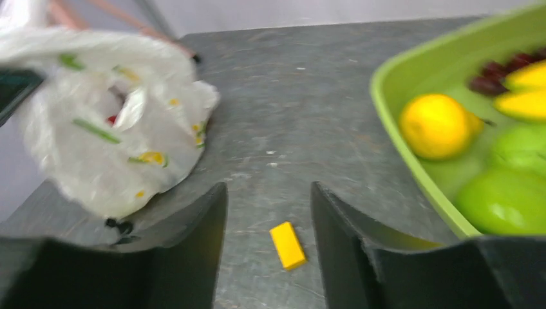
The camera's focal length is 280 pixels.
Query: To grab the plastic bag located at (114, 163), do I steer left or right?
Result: Left
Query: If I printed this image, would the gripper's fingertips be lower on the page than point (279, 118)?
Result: Yep
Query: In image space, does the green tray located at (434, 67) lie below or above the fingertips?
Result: Above
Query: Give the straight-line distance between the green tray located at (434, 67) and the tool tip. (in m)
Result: 0.334m
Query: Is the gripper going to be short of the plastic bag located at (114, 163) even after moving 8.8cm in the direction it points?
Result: Yep
